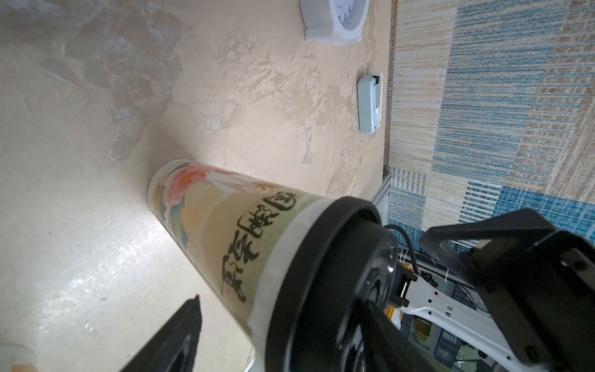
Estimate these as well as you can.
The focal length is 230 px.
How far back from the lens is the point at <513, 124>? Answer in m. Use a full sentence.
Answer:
The point at <513, 124> lies at roughly 0.494 meters from the camera.
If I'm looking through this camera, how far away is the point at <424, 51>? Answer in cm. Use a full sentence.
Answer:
The point at <424, 51> sits 51.6 centimeters from the camera.
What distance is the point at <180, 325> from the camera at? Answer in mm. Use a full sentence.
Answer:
The distance from the camera to the point at <180, 325> is 76 millimeters.
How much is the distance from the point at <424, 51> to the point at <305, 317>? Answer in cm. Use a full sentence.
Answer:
Going straight from the point at <424, 51> to the point at <305, 317> covers 60.1 centimeters.
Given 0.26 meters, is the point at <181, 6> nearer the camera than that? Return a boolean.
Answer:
True
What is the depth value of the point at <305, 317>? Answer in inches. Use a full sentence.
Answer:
In this image, the depth of the point at <305, 317> is roughly 3.2 inches.
